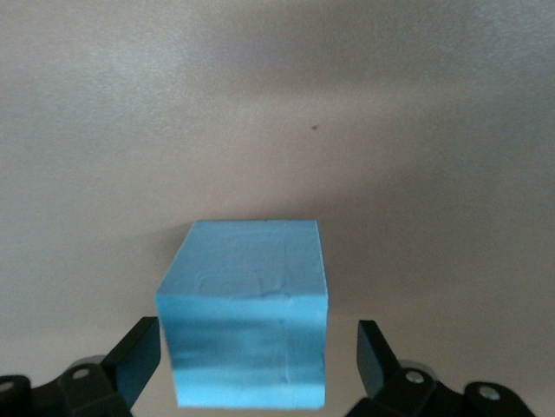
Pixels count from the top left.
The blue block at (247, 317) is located 5.2 cm from the end effector's fingertips.
